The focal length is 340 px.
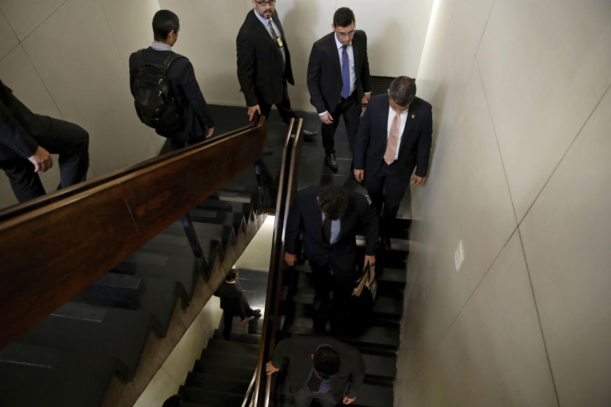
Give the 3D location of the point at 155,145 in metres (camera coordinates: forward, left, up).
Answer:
(4.97, 2.20, 0.84)

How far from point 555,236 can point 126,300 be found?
8.24 ft

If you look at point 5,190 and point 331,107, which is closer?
point 5,190

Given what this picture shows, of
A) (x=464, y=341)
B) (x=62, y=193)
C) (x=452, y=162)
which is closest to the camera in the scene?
(x=62, y=193)

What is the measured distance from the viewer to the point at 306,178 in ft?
14.6

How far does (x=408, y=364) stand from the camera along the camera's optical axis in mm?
3297

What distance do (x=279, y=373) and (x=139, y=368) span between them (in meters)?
2.03

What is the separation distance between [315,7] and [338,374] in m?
4.45

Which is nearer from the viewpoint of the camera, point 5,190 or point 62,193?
point 62,193

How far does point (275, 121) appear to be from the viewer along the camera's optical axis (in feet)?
17.6

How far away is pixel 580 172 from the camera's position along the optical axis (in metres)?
1.12

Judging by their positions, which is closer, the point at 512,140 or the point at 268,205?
the point at 512,140

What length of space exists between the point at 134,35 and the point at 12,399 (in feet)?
13.6

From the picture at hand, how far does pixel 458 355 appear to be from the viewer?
6.72 feet

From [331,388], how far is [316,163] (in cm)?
277

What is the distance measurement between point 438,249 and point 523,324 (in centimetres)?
134

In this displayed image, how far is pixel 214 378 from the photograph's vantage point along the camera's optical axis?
584 centimetres

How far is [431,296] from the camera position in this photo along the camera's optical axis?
2.79m

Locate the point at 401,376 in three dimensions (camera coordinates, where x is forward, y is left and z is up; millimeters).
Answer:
(3486, -992, -1779)

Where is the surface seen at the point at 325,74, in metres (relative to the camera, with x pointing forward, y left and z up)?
(3.66, -0.22, 1.40)

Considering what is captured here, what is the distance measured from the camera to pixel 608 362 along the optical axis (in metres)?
0.93

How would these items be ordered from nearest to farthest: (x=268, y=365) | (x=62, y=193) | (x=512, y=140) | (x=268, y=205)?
(x=62, y=193)
(x=512, y=140)
(x=268, y=365)
(x=268, y=205)

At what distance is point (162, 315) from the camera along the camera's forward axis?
91.0 inches
